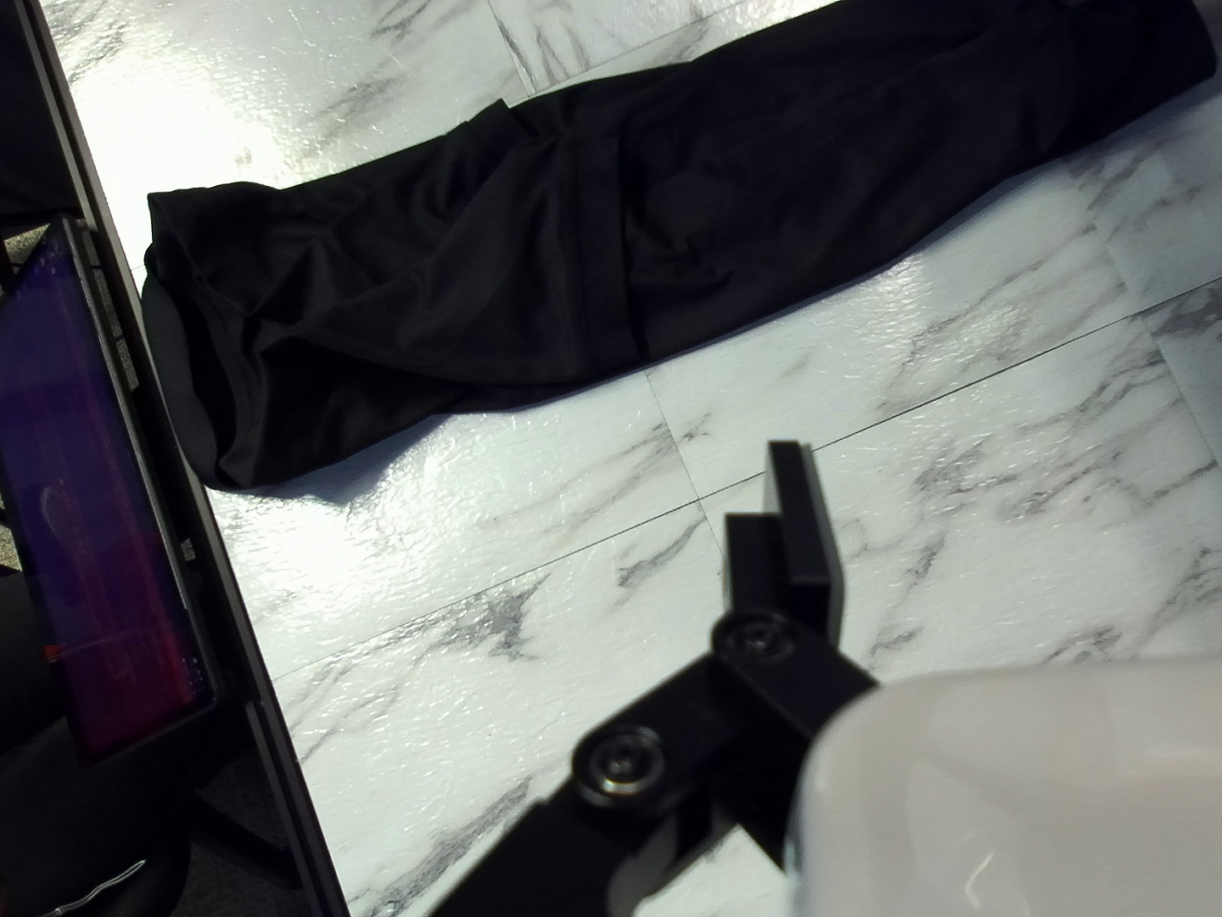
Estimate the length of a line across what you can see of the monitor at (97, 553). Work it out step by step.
Actual size ≈ 35.6 cm
Endpoints: (20, 274), (149, 737)
Size in pixels = √((149 − 20)² + (737 − 274)²) = 481 px
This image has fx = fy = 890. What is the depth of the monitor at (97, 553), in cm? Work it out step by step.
Distance from the camera = focal length × actual size / size in pixels = 890 × 35.6 / 481 = 65.9 cm
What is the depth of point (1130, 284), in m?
0.573
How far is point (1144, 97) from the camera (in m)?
0.569
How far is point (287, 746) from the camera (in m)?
0.582
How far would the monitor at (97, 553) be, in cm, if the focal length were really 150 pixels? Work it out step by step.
Distance from the camera = focal length × actual size / size in pixels = 150 × 35.6 / 481 = 11.1 cm
